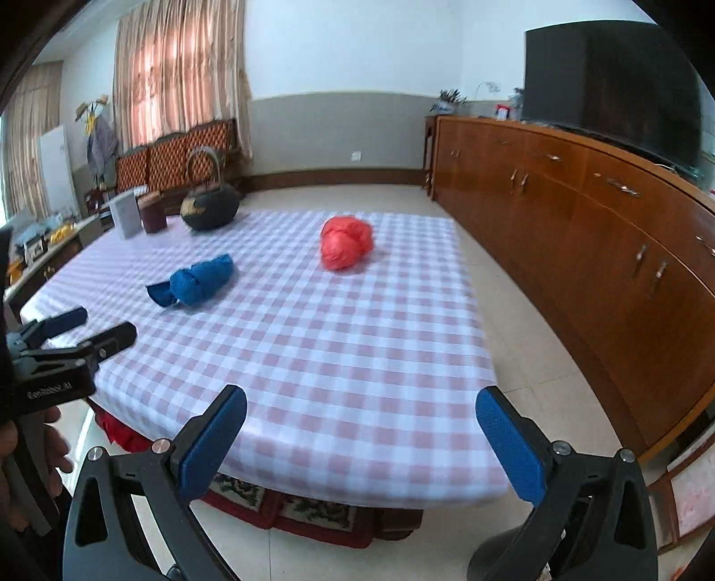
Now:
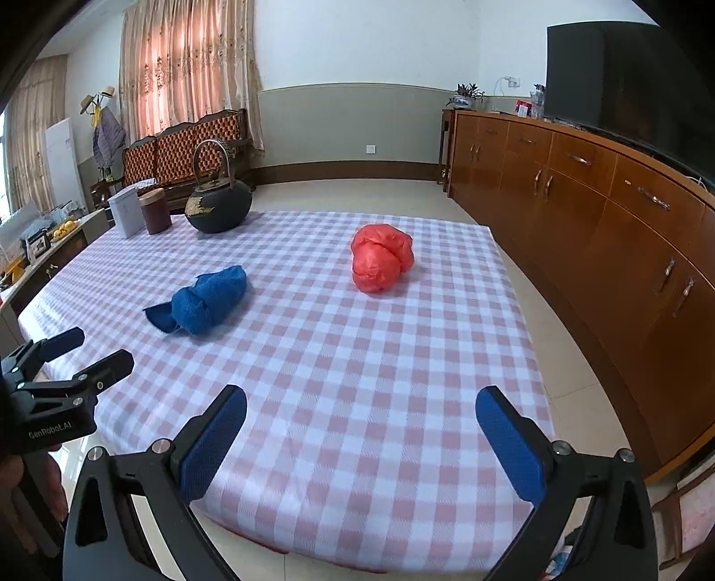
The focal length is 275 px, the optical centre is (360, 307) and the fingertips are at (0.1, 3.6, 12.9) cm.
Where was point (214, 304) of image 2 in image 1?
[205, 281]
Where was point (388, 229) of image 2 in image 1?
[350, 220]
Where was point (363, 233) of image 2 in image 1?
[330, 223]
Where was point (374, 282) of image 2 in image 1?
[337, 261]
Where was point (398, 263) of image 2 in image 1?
[359, 247]
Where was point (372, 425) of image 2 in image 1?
[326, 365]
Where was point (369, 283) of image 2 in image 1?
[333, 262]
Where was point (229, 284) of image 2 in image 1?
[218, 265]
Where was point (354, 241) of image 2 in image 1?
[323, 230]
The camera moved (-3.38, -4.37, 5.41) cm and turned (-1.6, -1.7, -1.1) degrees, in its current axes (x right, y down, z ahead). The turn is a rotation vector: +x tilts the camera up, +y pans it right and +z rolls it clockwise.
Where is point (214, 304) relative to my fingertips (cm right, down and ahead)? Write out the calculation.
In image 1: (205, 281)
Lens distortion: too large to triangulate
Depth ≈ 26.5 cm
Right of the camera ≈ -15.7 cm
Down from the camera ≈ -0.3 cm
From the fingertips = (right, down, depth) - fingertips = (-15.7, -0.3, 26.5) - (0.1, 3.6, 12.9) = (-15.8, -3.9, 13.6) cm
Between the fingers? no
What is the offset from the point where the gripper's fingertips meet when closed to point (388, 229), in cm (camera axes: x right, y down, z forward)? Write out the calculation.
In image 1: (350, 220)
Lens distortion: small
Corrected for the turn = (350, 220) rotated by (1.6, 1.7, 1.1) degrees = (360, 211)
Shift in x = 360 - 388 = -28 px
Pixels from centre = 360 - 360 = 0 px
Depth = (focal length * move right - pixels from centre * move ahead) / shift = (275 * (-3.38) - 0 * 5.41) / (-28) = (-929.5 - 0) / (-28) = -929.5 / (-28) = 33.2 cm
Right of the camera ≈ 3.4 cm
Down from the camera ≈ -9.7 cm
From the fingertips = (right, down, depth) - fingertips = (3.4, -9.7, 33.2) - (0.1, 3.6, 12.9) = (3.3, -13.3, 20.3) cm
Between the fingers? no
